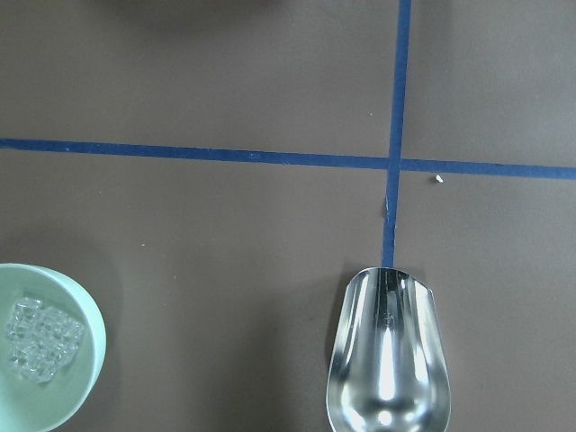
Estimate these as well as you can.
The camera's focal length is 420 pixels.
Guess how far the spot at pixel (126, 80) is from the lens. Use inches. 14.4 in
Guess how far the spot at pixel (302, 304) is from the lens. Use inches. 14.3 in
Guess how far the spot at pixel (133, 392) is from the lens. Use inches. 14.7 in
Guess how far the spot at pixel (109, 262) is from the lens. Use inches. 14.6 in
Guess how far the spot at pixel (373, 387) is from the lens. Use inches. 13.2 in
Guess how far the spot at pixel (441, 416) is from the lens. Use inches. 13.1 in
